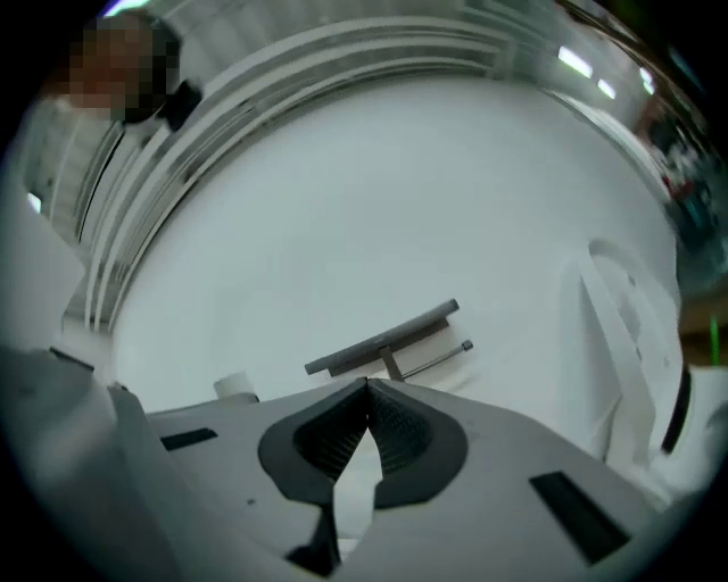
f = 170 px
Give me the depth of the spot at <250, 204>. Report lengths in centimeters. Leave out the unit.
60.4
Distance between the spot at <495, 347> and the spot at <271, 265> please
Report lengths in centimeters. Leave out the unit.
63.3
How much deeper does the spot at <308, 331> sit in the image than the spot at <457, 325> in centimeters? Leave out the unit.
5.5
How far is the spot at <468, 362> from where the picture was taken in centimeters? Leave out the unit.
32.4
Give an estimate of the distance between the spot at <308, 331> and the spot at <504, 294>. Report lengths in centimeters. Leave out the unit.
48.0
I need to know which is nearer the camera, the spot at <271, 265> or the spot at <495, 347>.
spot at <495, 347>
What is the distance between the camera and the spot at <504, 294> in centimeters? Leave out the unit.
34.2
